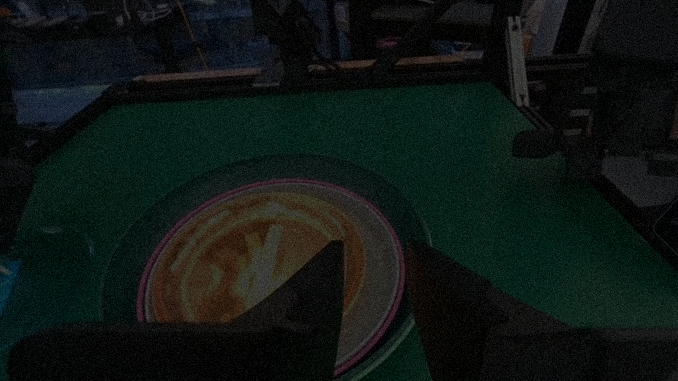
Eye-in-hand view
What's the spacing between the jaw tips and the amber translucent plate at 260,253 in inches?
7.6 inches
